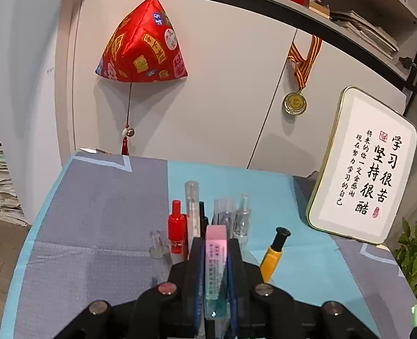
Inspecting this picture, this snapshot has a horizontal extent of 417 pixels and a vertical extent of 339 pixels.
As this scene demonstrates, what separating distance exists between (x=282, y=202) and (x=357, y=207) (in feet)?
0.435

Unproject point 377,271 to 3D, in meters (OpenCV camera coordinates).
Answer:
(0.282, 0.164, 0.267)

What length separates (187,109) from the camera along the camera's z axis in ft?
1.824

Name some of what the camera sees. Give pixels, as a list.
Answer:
- pink eraser (216, 261)

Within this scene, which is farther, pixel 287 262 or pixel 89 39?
pixel 89 39

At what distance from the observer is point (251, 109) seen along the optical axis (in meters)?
0.571

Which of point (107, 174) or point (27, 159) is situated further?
point (27, 159)

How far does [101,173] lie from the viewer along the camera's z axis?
0.321 meters

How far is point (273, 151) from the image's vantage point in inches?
25.74

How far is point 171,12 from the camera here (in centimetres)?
41.1

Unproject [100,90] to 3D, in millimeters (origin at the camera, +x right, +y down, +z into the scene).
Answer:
(-270, -203, 497)

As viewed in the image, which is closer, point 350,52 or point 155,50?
point 155,50

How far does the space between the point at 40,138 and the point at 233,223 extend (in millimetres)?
591

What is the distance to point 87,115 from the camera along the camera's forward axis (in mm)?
529

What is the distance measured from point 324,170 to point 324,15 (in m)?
0.514

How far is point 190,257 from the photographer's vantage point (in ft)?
0.318

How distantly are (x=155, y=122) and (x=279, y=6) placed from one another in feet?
1.439

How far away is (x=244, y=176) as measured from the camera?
40.3 centimetres
